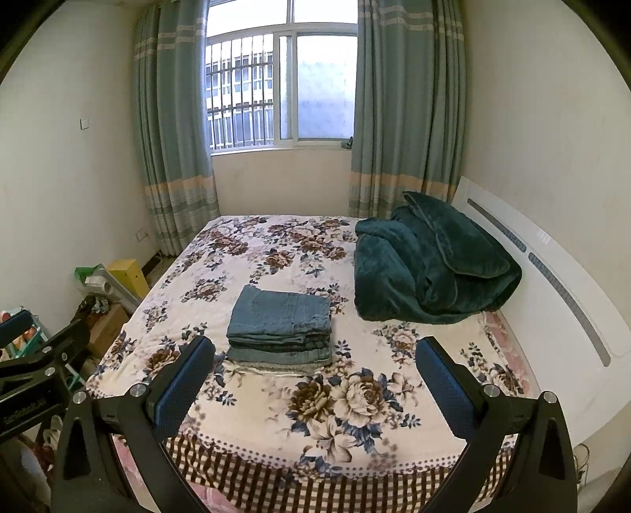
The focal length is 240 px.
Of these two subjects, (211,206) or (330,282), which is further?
(211,206)

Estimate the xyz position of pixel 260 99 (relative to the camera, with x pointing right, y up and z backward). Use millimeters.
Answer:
(-424, 1319, -1567)

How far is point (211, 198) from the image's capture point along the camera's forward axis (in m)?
1.790

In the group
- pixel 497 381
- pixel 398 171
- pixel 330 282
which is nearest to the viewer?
pixel 497 381

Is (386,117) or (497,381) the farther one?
(386,117)

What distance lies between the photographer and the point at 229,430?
0.536 meters

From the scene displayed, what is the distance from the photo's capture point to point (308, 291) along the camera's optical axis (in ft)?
3.424

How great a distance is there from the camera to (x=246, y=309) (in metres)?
0.699

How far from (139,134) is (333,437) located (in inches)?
91.62

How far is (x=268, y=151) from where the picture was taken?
1.625 m

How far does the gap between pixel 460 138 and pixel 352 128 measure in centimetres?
80.8

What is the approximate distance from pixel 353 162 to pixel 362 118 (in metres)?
0.320

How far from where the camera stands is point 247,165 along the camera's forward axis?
66.55 inches

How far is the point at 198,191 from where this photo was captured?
1.759m

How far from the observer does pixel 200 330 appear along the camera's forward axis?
83.2cm

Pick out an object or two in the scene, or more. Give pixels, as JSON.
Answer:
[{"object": "white headboard", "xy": [552, 276]}]

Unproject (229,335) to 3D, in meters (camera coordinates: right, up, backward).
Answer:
(-0.230, -0.189, -0.620)

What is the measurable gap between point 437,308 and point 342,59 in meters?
1.756
